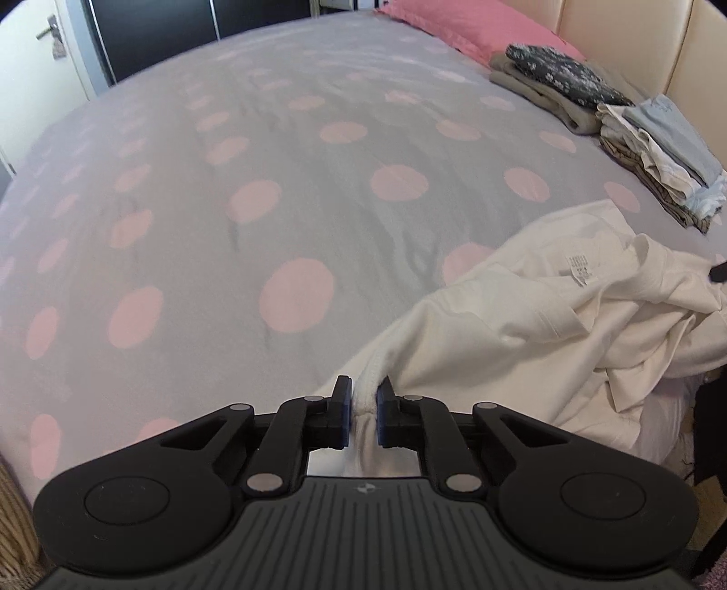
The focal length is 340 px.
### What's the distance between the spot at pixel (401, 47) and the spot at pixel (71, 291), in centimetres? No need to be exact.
Straight line: 97 cm.

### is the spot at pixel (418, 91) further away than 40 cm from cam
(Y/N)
Y

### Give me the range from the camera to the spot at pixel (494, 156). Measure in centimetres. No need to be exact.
About 42 cm.

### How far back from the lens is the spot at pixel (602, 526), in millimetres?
It's roughly 39 mm from the lens.

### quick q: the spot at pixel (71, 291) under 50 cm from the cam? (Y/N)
Y

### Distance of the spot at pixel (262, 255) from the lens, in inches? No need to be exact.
Its depth is about 13 in.

